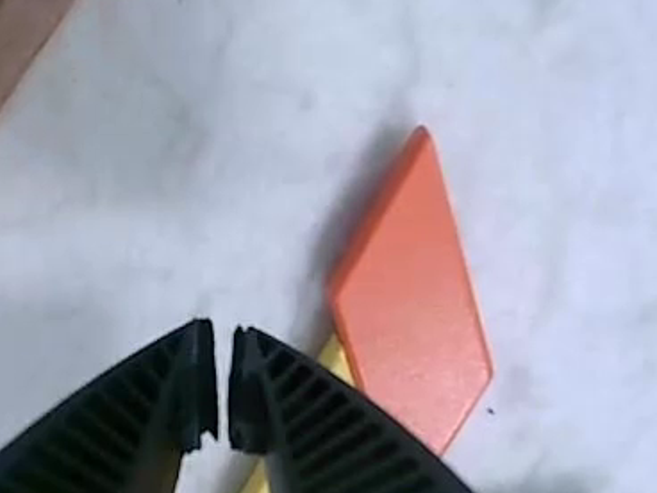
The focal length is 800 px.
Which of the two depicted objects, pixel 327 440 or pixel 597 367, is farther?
pixel 597 367

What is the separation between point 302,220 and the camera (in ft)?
0.489

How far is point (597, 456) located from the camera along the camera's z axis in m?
0.167

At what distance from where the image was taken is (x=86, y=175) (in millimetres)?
143

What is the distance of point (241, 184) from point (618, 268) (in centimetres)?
7.2

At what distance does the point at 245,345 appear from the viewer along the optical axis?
120mm

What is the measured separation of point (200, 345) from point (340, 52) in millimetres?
58

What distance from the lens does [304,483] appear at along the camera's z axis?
0.310ft

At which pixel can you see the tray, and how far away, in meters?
[13,47], 0.135 meters

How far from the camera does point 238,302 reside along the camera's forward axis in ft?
0.499

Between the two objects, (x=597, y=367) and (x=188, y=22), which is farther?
(x=597, y=367)

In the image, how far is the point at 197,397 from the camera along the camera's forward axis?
0.114 meters

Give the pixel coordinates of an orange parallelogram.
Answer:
(413, 284)

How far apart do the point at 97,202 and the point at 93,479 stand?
6.6 centimetres

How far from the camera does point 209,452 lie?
16.0 cm

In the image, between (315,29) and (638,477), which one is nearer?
(315,29)

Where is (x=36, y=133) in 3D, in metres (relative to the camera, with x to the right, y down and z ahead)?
(-0.052, -0.020, 0.140)

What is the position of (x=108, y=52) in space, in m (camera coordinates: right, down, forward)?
(-0.039, -0.034, 0.138)

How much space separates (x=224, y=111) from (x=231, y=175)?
1.2 cm
